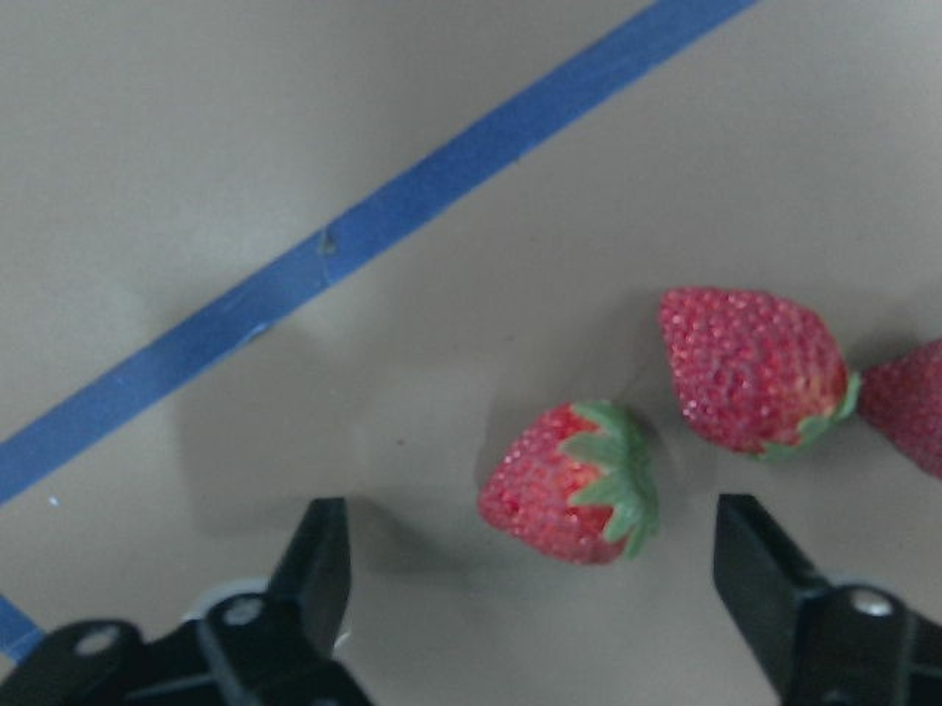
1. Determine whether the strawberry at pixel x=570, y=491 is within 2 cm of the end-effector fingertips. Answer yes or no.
no
